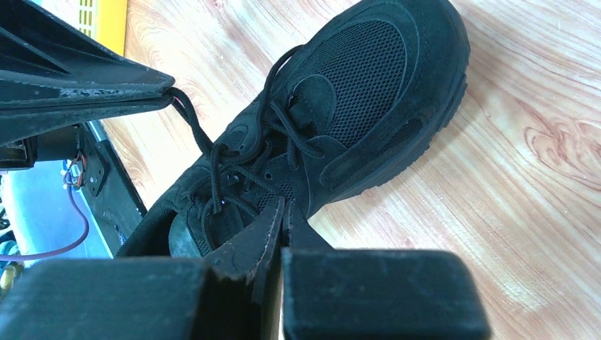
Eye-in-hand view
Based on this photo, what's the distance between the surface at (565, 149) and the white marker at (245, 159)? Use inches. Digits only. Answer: Not in frame.
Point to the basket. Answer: Not in this picture.
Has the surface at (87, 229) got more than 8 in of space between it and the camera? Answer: Yes.
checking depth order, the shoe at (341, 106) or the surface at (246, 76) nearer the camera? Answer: shoe at (341, 106)
